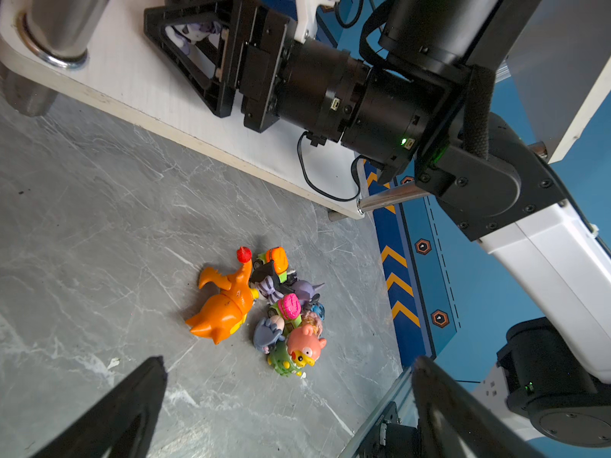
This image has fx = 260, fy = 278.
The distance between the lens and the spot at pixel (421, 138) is 186 millimeters.
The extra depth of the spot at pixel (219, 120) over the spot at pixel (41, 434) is 88 millimeters.
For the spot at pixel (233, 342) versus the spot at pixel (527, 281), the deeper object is the spot at pixel (233, 342).
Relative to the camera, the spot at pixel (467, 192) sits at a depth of 174 millimeters.
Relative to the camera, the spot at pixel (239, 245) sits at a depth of 310 millimeters.
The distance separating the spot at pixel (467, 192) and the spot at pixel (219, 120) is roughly 208 millimeters.
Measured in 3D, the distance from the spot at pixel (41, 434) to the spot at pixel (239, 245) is 205 millimeters.
